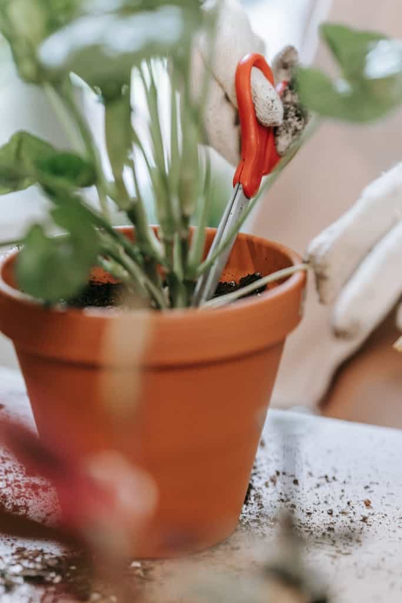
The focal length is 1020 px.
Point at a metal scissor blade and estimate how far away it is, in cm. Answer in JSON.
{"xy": [221, 235], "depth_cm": 54.2}
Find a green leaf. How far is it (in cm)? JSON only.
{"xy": [58, 257], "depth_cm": 43.2}
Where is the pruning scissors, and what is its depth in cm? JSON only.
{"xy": [244, 173], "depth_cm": 53.4}
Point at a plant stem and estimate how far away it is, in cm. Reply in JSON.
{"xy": [87, 144], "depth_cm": 46.4}
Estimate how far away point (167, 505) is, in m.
0.51
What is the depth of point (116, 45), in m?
0.37
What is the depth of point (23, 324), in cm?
47.7
